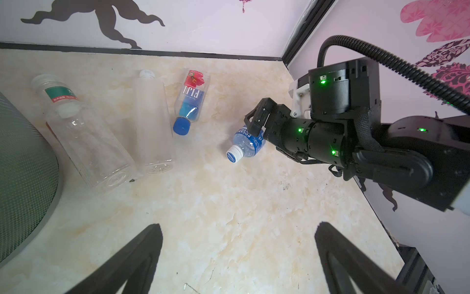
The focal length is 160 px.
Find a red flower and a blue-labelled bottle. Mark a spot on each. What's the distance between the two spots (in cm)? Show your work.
Red flower: pixel (194, 80), depth: about 36.8 cm
Blue-labelled bottle: pixel (188, 104), depth: about 33.9 cm
Difference across the image: about 5.8 cm
Depth difference = 36.8 - 33.9 = 2.9 cm
Distance = sqrt(difference across the image^2 + depth difference^2) = sqrt(5.8^2 + 2.9^2) = 6.5 cm
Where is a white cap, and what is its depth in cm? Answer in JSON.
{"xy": [235, 152], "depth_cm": 33.8}
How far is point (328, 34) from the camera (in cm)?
56.3
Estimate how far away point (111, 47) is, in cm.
40.4
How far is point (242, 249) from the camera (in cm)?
30.5
